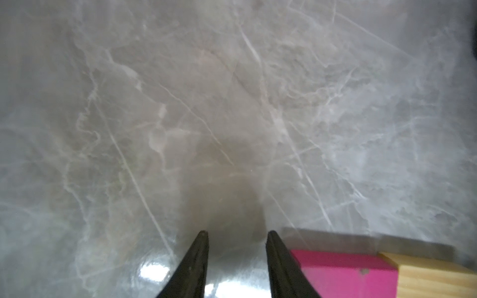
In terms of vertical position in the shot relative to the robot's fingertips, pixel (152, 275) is further down.
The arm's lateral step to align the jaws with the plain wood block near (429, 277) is 11.4 centimetres right.
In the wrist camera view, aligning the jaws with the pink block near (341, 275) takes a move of 5.8 centimetres right and 1.3 centimetres down.
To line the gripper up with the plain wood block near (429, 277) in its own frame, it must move 2.1 centimetres down.
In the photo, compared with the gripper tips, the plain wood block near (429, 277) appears lower.
